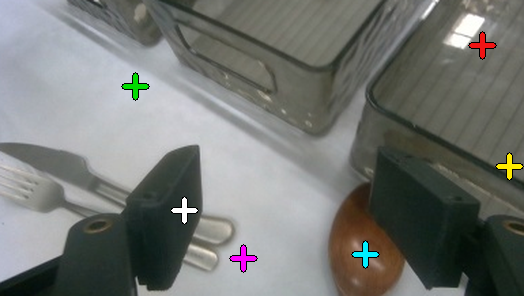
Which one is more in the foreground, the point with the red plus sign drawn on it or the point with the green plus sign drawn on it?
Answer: The point with the red plus sign drawn on it is nearer.
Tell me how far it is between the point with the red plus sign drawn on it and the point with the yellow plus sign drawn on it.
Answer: I'd say 9.7 cm.
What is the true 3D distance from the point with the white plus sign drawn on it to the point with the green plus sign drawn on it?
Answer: My estimate is 21.3 cm.
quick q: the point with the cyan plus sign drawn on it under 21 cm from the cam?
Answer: yes
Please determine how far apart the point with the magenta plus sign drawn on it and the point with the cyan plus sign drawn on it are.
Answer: Somewhere around 7.2 cm.
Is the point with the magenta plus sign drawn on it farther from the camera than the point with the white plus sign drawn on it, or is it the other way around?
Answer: Farther: the point with the magenta plus sign drawn on it
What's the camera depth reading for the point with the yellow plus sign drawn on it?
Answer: Estimated at 18.2 cm.
